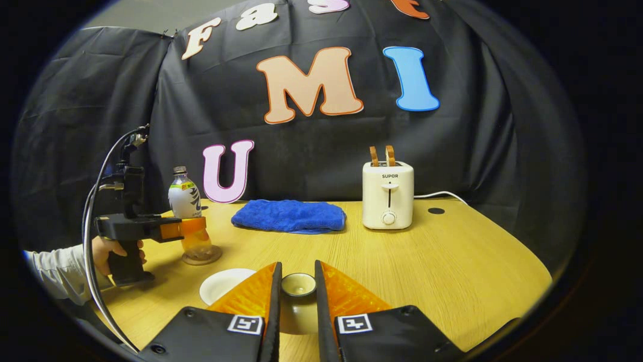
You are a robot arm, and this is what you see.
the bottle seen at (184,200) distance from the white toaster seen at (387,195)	423 millimetres
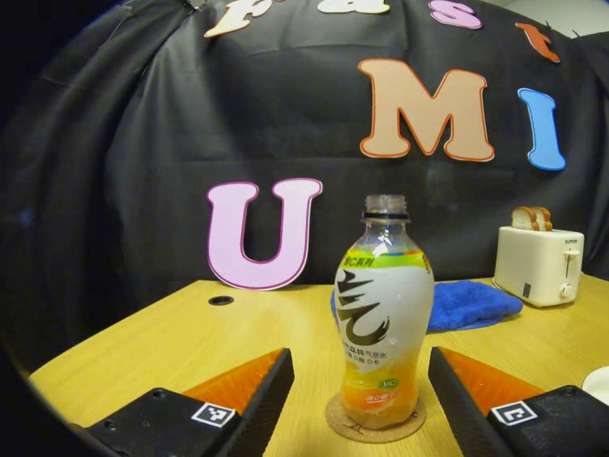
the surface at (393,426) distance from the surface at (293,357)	170 millimetres
